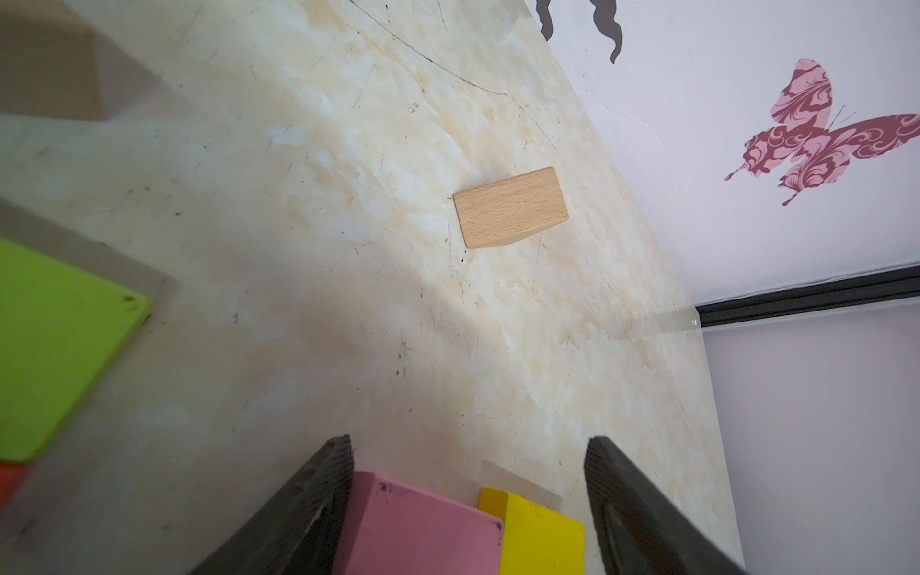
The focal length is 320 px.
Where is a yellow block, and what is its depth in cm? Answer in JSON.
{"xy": [544, 540], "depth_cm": 13.4}
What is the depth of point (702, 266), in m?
0.559
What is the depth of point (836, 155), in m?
0.397
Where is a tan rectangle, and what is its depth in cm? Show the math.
Pixel: (512, 208)
Edge pixels: (460, 224), (562, 196)
Size in pixels = sqrt((562 - 460)^2 + (224 - 196)^2) = 106 px
True size: about 5.6 cm
Distance from the camera = focal length * true size / size in pixels = 320 * 5.6 / 106 = 16.9 cm
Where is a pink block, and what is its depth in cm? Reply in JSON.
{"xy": [461, 544], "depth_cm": 10.2}
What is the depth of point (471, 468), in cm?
13.3
